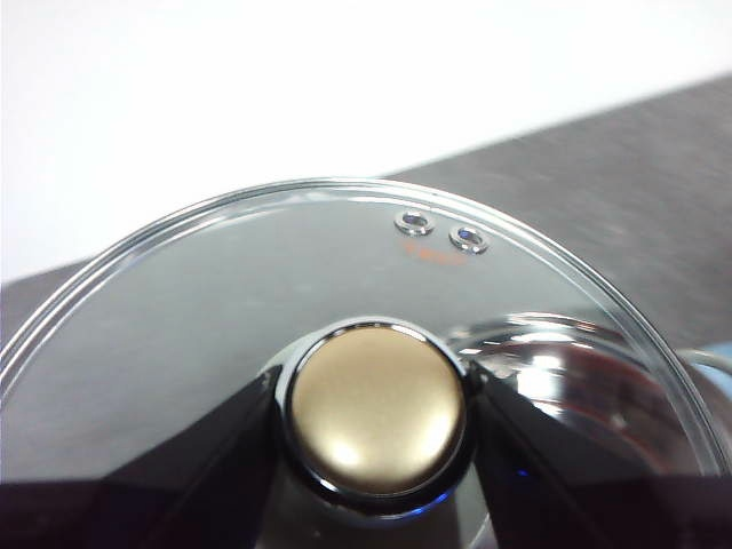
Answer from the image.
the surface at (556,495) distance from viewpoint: 3.1in
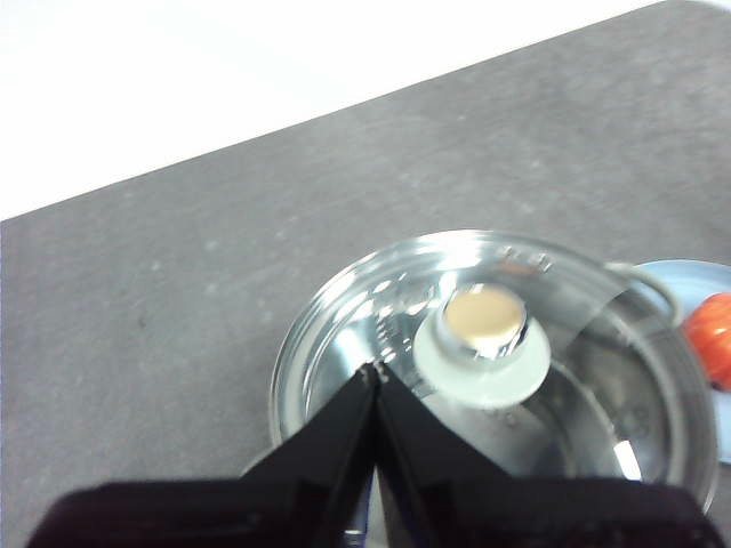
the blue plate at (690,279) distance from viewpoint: 19.5in
